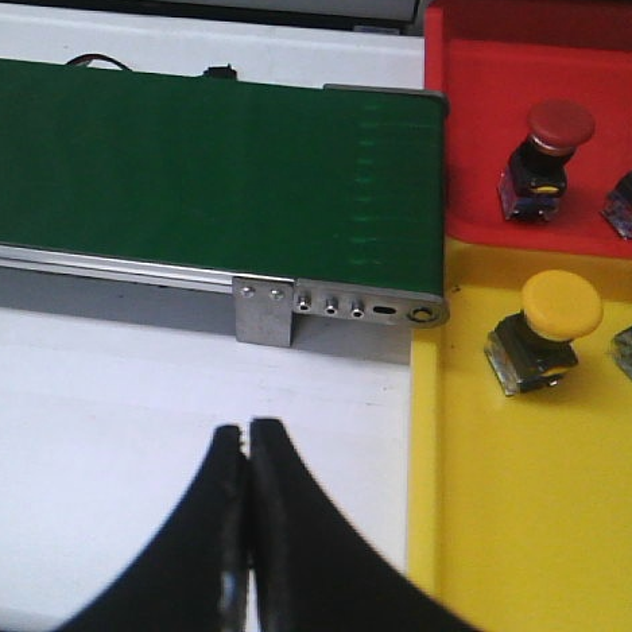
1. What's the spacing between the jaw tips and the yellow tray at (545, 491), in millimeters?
Looks like 288 millimeters.
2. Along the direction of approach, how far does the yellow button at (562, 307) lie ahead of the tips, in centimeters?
About 20.1 centimeters.
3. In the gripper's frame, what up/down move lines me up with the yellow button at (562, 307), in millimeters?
Go 48 millimeters down.
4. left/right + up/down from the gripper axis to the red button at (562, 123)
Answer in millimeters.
It's 180 millimeters right and 27 millimeters up in the gripper's frame.
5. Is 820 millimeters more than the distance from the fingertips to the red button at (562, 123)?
yep
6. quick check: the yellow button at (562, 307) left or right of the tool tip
Confirmed: right.
